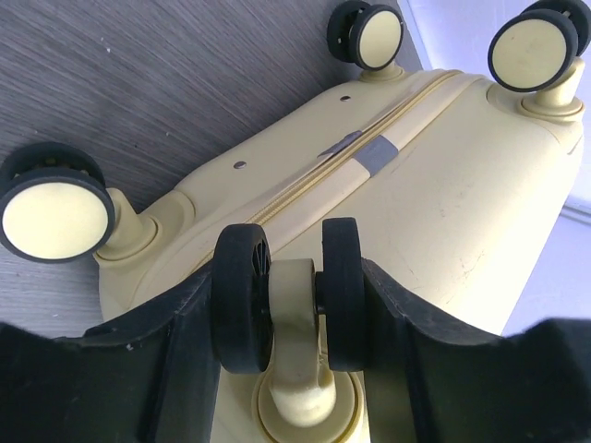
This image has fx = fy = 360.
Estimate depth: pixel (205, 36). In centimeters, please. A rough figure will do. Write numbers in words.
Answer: twenty-six centimetres
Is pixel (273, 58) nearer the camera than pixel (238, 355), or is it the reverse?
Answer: pixel (238, 355)
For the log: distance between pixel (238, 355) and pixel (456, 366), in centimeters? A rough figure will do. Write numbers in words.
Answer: eight centimetres
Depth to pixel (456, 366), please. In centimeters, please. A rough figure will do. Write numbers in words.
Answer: five centimetres
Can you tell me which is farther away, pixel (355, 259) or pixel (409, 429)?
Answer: pixel (355, 259)
